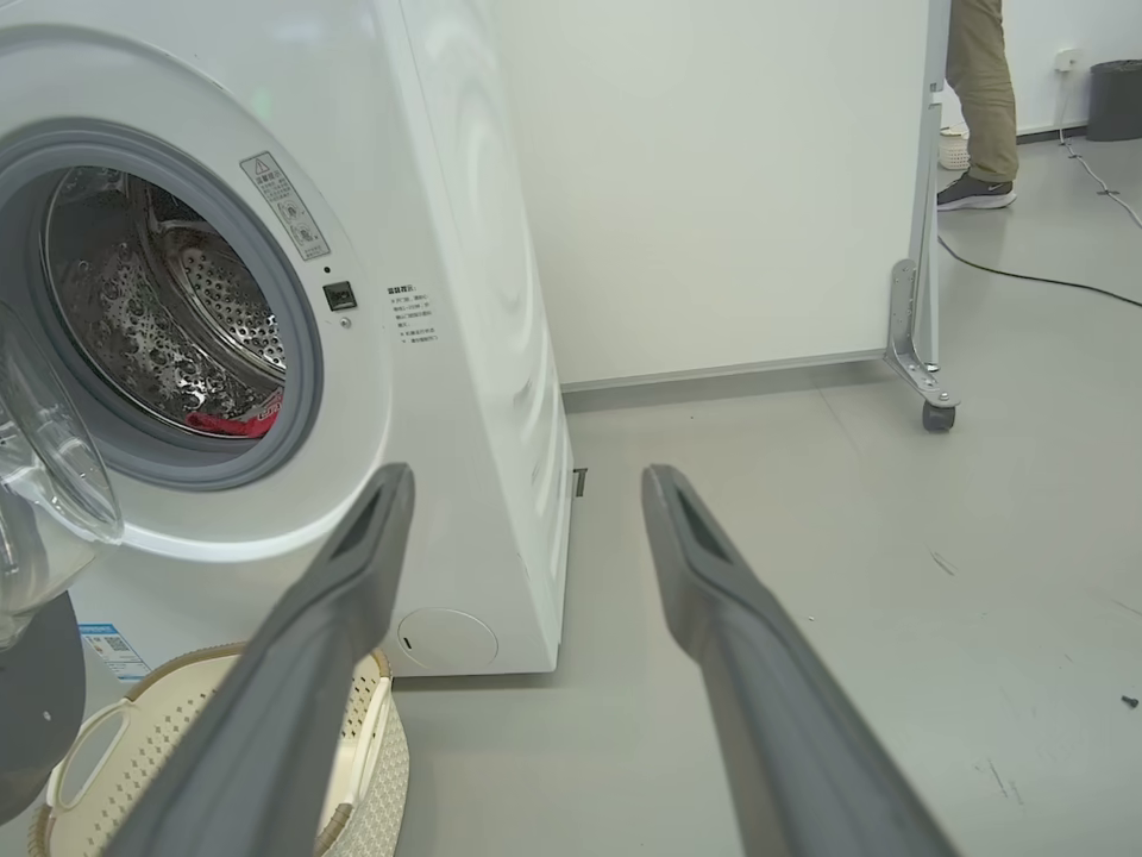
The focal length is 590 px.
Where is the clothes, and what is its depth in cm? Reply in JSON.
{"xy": [236, 420], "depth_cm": 63.2}
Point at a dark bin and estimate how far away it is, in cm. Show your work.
Pixel: (1124, 94)
Edge pixels: (1130, 60), (1130, 139)
Apparent span = 139 − 60 = 79 px
True span ≈ 26.8 cm
Distance = focal length × true span / apparent span = 590 × 26.8 / 79 = 200.2 cm
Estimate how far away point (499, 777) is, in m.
0.583
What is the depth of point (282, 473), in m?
0.551
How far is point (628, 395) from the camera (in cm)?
118.2
